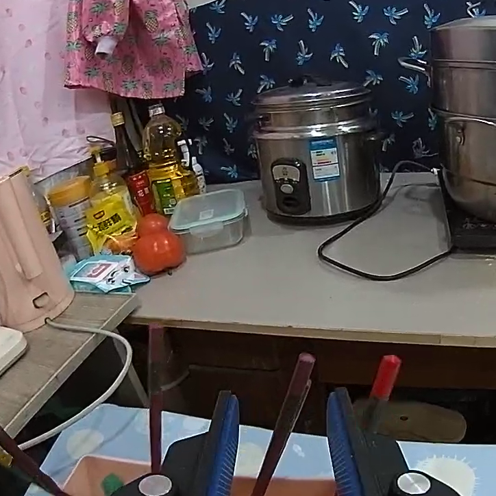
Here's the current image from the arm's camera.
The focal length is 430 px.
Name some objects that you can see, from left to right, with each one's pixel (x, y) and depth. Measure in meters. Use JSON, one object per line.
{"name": "clear plastic container", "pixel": [70, 202], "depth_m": 0.781}
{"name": "red tomato", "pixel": [153, 253], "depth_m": 0.718}
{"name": "red tomato", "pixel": [155, 222], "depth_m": 0.788}
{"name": "dark red chopstick", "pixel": [155, 334], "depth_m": 0.220}
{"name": "cooking oil bottle", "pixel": [171, 182], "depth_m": 0.896}
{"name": "clear plastic container", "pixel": [212, 220], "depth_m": 0.747}
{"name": "silver rice cooker", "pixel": [318, 142], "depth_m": 0.708}

